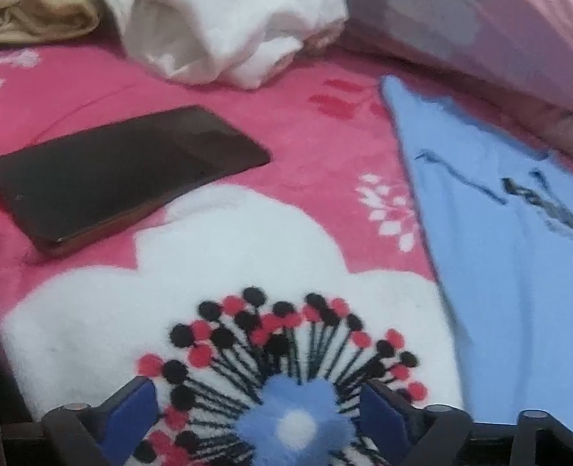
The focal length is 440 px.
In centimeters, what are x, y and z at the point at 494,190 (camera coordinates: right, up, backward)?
(20.5, 4.5, -39.8)

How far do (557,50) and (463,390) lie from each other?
20.52 inches

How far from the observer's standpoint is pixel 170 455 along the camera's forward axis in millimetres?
150

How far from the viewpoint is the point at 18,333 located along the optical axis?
0.15 meters

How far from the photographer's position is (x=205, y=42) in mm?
315

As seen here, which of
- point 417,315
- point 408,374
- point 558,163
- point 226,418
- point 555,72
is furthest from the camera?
point 558,163

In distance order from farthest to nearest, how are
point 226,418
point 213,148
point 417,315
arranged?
point 213,148
point 417,315
point 226,418

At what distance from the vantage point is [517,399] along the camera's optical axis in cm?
19.3

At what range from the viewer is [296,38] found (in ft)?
1.35

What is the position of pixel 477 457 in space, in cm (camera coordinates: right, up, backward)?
(4.3, -4.8, -8.1)

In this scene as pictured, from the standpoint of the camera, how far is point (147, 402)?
119 millimetres

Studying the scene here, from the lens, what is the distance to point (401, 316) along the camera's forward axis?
8.38 inches

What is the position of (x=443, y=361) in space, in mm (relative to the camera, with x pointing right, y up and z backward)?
(77, -61, -198)

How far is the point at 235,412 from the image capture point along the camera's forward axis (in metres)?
0.16

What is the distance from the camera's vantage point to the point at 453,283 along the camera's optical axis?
0.25m

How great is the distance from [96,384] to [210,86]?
0.873ft

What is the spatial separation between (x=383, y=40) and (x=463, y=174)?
27.9cm

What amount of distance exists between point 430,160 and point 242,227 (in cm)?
23.5

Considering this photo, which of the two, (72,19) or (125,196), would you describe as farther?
(72,19)

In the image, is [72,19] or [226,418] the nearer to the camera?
[226,418]

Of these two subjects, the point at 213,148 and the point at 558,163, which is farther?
the point at 558,163

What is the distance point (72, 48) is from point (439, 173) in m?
0.34

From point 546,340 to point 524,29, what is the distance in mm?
435
